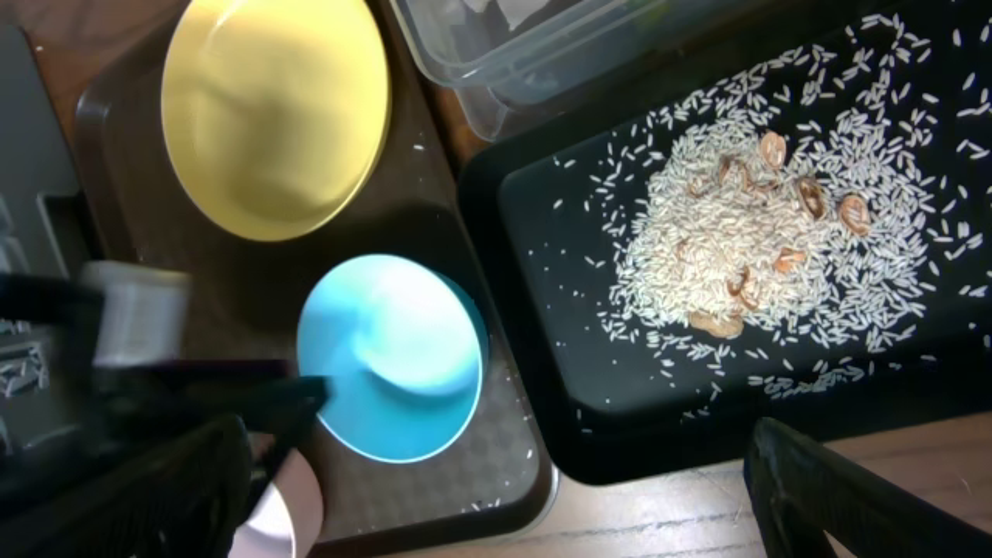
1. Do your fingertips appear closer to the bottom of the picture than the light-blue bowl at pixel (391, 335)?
yes
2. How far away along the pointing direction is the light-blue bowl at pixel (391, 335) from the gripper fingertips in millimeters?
roughly 215 millimetres
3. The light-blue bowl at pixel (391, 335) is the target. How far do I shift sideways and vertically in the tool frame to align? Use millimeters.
left 68 millimetres / down 102 millimetres
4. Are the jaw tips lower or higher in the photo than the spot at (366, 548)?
higher
